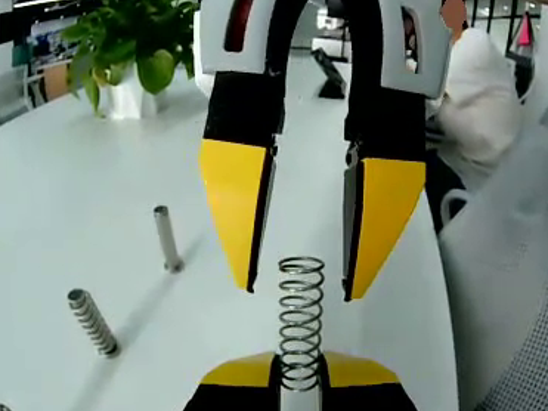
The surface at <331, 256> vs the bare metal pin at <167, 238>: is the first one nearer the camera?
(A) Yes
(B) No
B

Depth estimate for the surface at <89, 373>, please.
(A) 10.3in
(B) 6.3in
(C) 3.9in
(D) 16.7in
B

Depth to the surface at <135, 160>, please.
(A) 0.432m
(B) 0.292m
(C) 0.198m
A

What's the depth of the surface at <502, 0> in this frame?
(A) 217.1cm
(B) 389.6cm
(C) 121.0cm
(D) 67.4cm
A

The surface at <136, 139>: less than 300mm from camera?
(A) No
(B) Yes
A

